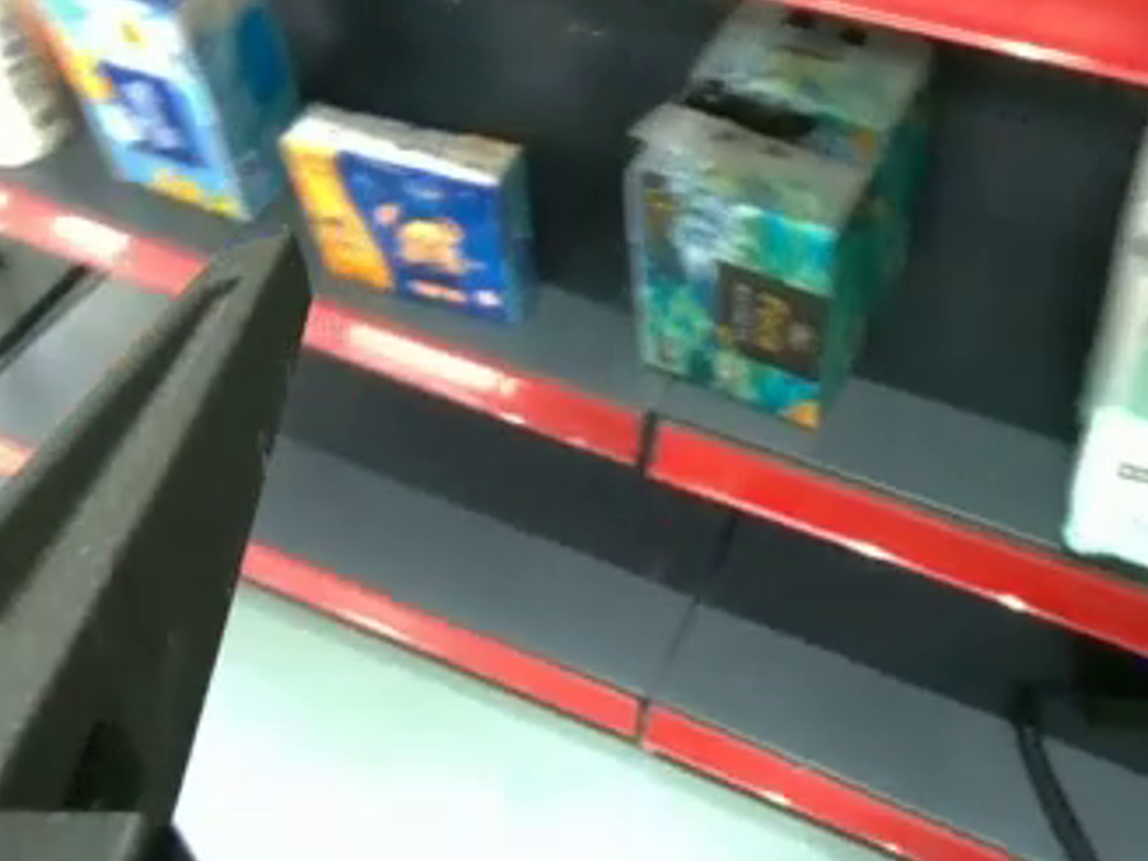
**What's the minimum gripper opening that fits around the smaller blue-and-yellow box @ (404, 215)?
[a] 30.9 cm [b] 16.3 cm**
b

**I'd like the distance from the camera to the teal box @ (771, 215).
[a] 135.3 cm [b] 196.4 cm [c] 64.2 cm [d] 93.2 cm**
c

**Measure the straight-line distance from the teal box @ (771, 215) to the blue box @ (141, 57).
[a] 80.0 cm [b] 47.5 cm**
b

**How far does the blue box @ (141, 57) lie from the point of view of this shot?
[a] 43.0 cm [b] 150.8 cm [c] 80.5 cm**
c

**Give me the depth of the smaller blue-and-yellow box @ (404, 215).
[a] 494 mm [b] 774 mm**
b

